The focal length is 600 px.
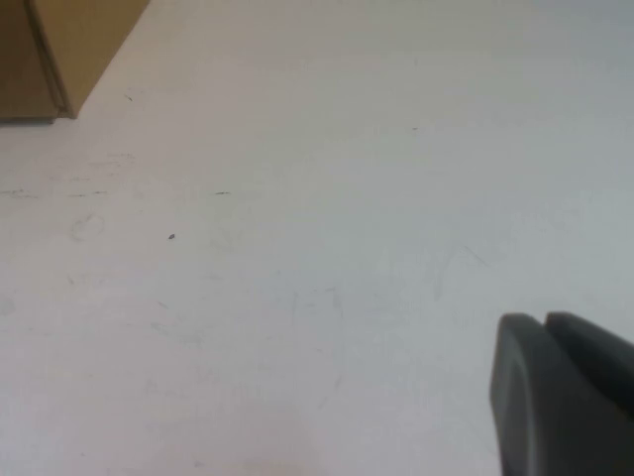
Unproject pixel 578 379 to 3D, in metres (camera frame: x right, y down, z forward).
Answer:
(0.034, 0.017, 0.077)

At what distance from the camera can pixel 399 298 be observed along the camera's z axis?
0.952 feet

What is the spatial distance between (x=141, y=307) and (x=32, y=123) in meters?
0.206

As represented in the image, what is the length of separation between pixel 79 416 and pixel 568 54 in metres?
0.448

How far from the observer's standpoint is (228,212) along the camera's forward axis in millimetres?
342

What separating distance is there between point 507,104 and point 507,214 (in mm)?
127

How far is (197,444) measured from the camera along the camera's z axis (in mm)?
235

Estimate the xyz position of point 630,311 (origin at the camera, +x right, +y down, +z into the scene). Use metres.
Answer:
(0.151, 0.031, 0.283)

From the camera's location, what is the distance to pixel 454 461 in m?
0.229

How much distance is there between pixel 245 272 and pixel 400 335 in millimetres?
86

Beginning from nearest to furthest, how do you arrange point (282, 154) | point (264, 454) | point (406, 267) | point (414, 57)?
1. point (264, 454)
2. point (406, 267)
3. point (282, 154)
4. point (414, 57)

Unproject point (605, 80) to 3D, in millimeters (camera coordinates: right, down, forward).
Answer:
(222, -123, 453)

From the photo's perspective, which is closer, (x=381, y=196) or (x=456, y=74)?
(x=381, y=196)

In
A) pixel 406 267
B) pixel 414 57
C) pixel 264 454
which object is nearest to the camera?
pixel 264 454

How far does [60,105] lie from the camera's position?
41.6 centimetres

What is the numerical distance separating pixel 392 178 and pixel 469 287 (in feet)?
0.317

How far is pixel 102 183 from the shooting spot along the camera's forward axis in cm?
36.4

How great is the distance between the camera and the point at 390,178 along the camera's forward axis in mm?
365

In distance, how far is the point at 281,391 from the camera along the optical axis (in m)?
0.252

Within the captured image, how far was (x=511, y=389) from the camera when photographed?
0.099 metres

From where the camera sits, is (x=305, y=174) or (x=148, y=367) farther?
(x=305, y=174)

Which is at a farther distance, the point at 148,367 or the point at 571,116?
the point at 571,116

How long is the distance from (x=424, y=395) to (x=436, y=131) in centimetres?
21.0
